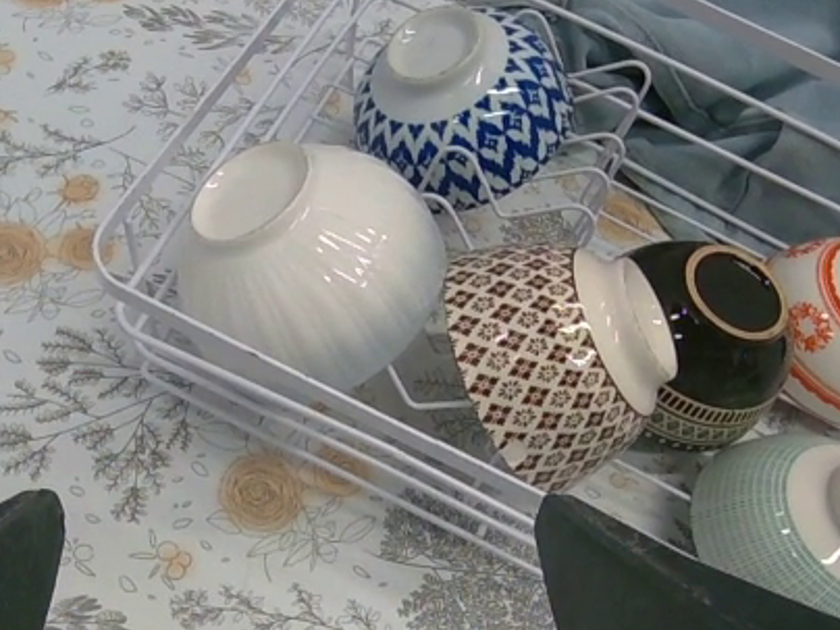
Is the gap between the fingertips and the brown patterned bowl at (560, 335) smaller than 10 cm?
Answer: no
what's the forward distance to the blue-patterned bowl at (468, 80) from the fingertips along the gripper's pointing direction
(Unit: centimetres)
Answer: I'd say 28.2 cm.
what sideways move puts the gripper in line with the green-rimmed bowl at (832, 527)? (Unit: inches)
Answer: Roughly 8.9 in right for the green-rimmed bowl at (832, 527).
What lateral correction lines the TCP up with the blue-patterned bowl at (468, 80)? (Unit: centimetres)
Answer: I'd say 7.6 cm right.
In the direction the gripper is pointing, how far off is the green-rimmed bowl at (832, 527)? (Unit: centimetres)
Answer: About 10.3 cm along the axis.
